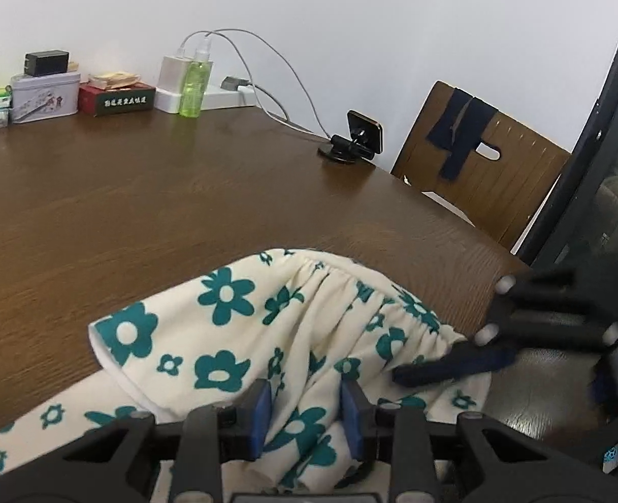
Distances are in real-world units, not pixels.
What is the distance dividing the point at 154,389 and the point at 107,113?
1.591 feet

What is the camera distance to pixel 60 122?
1.384 feet

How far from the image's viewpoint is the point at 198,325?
15.4 cm

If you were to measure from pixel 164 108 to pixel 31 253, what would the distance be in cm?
40.3

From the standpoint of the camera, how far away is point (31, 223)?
0.770ft

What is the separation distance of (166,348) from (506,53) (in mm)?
1308

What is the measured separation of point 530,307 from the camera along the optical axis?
0.150m

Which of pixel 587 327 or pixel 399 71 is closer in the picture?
pixel 587 327

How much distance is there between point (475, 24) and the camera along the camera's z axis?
101.6cm

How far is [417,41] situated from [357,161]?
0.817 meters

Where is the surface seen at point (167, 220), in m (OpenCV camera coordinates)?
(-0.112, -0.027, 0.287)

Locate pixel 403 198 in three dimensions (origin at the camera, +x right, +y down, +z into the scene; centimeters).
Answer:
(12.7, -7.3, 50.0)

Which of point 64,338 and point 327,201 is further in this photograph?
point 327,201

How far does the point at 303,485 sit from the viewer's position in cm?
12.2

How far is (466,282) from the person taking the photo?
1.159 ft

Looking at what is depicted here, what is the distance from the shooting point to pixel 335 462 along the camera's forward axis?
4.97 inches

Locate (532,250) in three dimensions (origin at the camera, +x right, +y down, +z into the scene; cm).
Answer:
(74.8, -2.5, 111.2)

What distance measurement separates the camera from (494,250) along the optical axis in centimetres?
45.8

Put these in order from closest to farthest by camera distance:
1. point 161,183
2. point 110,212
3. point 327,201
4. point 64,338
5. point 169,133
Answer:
point 64,338
point 110,212
point 161,183
point 327,201
point 169,133

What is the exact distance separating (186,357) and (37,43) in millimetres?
576

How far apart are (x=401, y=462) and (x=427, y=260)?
312 millimetres

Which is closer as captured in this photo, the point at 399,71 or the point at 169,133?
the point at 169,133

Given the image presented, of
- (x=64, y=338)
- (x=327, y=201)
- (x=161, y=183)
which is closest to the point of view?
(x=64, y=338)
